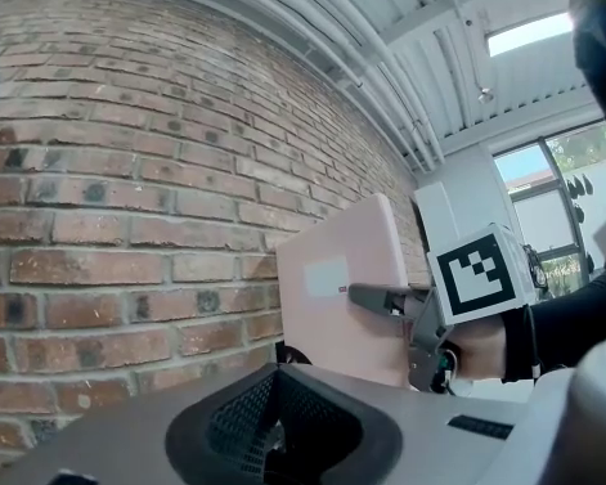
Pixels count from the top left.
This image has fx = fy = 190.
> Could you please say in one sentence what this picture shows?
A hand-held gripper with a black-and-white square marker is reaching toward a pale pink panel beside a brick wall.
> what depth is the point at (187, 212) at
That's 30.6 cm.
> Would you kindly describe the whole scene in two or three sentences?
A wide-angle view shows a red brick wall on the left and a pale pink, flat-sided object standing near it. On the right, an arm in a dark sleeve is beside a grey gripper carrying a white block with a black-and-white marker. White pipes and a metal ceiling are overhead, and there are windows on the right.
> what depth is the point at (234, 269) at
Around 34.1 cm.
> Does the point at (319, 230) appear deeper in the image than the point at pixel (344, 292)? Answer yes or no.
Yes.
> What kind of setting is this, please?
Indoors, beside a brick wall
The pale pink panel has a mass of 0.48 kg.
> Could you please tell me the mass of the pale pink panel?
0.48 kg
